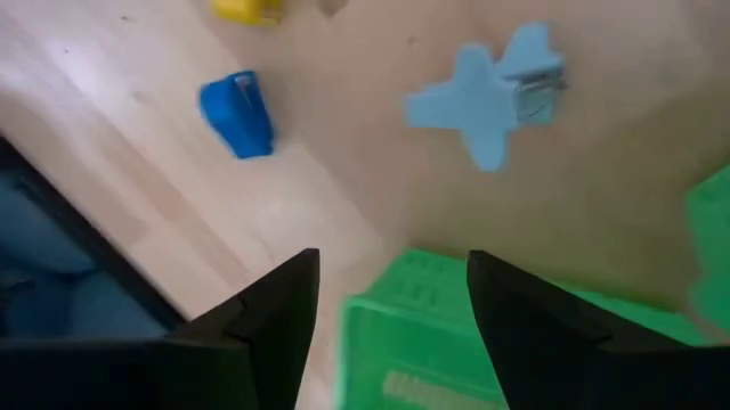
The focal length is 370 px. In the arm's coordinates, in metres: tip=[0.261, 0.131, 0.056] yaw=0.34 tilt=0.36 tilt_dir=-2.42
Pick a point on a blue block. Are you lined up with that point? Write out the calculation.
Blue block: pixel (232, 101)
Spot straight below the gripper: (437, 179)
Error right in the image ≈ -0.086 m
Error up in the image ≈ 0.034 m
Image right, in the arm's axes = (cos(yaw), sin(yaw)) = (cos(0.34), sin(0.34)) = (0.943, 0.333)
Image up, in the arm's axes = (-sin(yaw), cos(yaw)) = (-0.333, 0.943)
Move = error right * image right + error up * image up = -0.086 * (0.943, 0.333) + 0.034 * (-0.333, 0.943) = (-0.092, 0.003) m
Target = tip + move = (0.261, 0.131) + (-0.092, 0.003) = (0.169, 0.134) m
Distance to move = sqrt((-0.092)^2 + 0.003^2) = 0.092 m
Lined up (within 0.02 m)? 0.092 >= 0.02, so no
